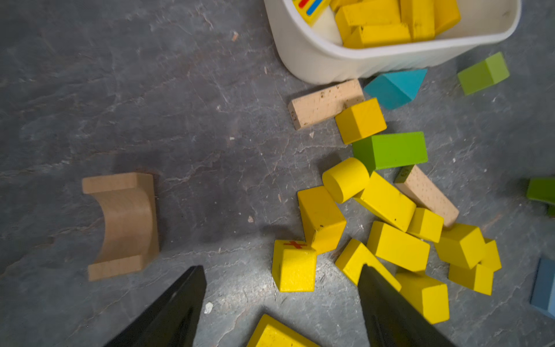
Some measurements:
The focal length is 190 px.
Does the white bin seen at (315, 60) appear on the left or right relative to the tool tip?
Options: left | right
right
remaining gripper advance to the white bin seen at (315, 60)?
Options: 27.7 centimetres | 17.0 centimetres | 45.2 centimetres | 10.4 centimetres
10.4 centimetres
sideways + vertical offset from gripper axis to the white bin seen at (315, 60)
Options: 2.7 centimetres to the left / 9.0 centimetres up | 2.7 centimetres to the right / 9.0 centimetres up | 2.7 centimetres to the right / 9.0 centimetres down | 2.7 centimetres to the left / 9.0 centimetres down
2.7 centimetres to the right / 9.0 centimetres up
